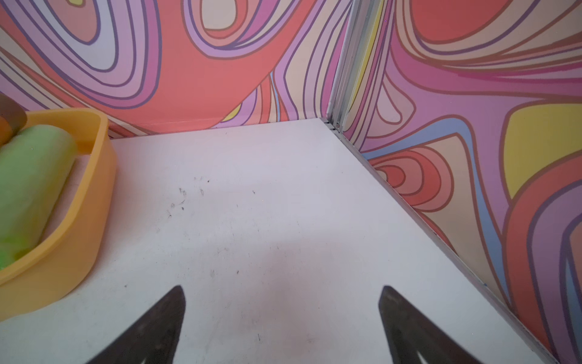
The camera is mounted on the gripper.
jaws-to-green roll at (43, 147) translation: left by 23 cm, up by 3 cm, forward by 13 cm
